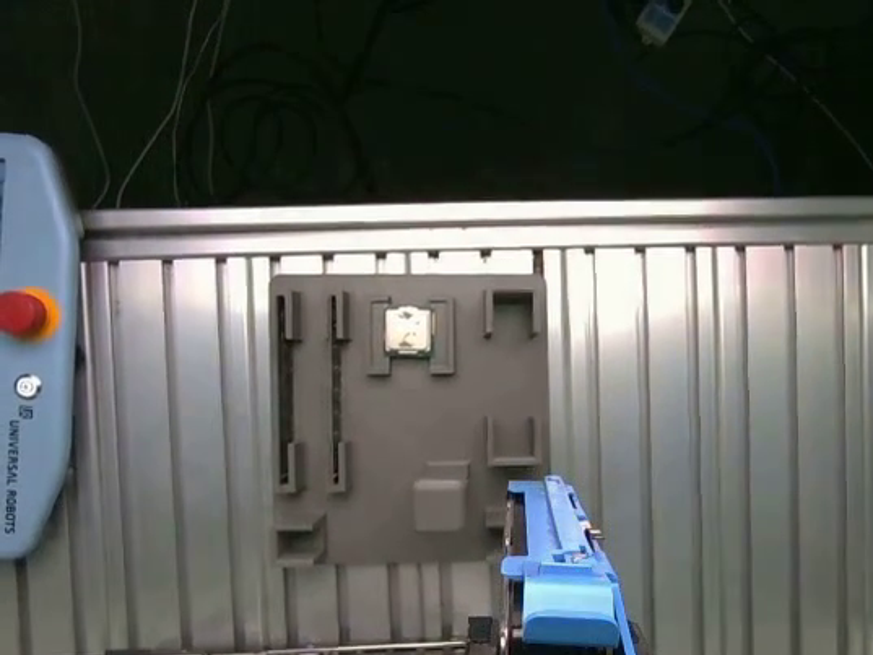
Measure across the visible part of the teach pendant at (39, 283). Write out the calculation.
Real span ≈ 28.0 cm
Endpoints: (39, 142), (39, 540)
Span in the image = 540 − 142 = 398 px
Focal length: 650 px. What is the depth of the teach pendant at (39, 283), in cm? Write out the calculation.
Depth = focal length × real span ÷ span in the image = 650 × 28.0 ÷ 398 = 45.7 cm
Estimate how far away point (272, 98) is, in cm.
129.8
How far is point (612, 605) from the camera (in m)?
0.123
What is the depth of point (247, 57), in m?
1.295
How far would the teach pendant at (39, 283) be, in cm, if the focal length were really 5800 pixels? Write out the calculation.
Depth = focal length × real span ÷ span in the image = 5800 × 28.0 ÷ 398 = 408.0 cm
